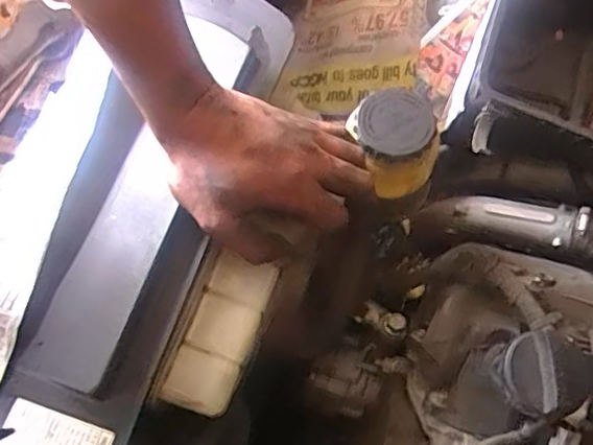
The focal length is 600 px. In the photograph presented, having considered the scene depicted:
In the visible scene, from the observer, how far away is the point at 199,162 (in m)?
0.415

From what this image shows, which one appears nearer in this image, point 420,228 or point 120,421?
point 120,421

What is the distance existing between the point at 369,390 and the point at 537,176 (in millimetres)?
324

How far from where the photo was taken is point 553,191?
2.337 feet

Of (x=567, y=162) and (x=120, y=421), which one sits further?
(x=567, y=162)

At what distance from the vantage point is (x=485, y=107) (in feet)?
1.905

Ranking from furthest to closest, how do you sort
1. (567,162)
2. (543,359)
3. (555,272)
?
(567,162) → (555,272) → (543,359)

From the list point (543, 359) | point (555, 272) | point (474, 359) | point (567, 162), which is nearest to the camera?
point (543, 359)

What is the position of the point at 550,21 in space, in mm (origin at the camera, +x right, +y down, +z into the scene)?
(290, -229, 687)

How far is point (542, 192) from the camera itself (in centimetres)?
71.9

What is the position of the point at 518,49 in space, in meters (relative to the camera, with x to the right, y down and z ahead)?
(0.256, -0.199, 0.694)

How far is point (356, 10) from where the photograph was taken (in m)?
0.751

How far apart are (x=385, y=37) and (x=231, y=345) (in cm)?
45.0

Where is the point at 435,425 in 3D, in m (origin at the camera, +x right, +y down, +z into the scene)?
(0.111, 0.162, 0.481)

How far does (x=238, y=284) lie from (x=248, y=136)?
0.367 feet

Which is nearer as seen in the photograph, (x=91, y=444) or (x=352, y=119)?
(x=91, y=444)

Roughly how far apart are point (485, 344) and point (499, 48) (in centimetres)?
37.2

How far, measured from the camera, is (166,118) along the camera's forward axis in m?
0.416

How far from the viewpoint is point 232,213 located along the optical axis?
0.417 meters

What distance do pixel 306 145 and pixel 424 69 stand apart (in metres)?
0.302

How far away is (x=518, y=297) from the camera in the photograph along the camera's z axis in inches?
19.40

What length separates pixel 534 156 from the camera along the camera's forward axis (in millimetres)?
692

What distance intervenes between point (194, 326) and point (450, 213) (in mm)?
347
